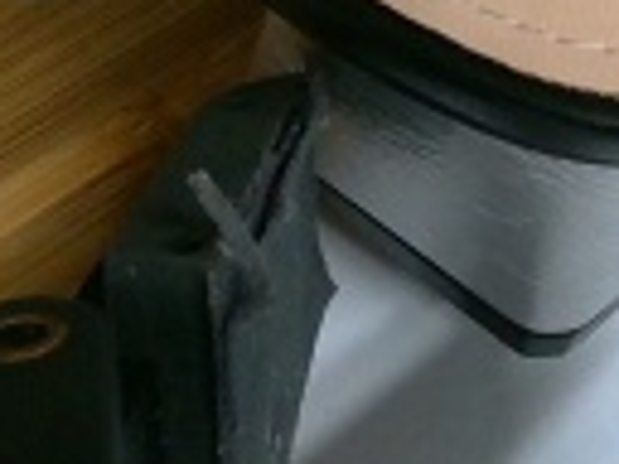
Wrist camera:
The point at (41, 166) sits 5.1 in from the camera.
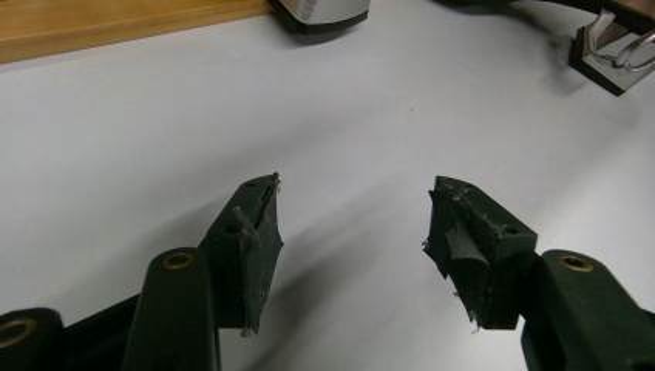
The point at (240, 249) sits 2.8 in from the camera.
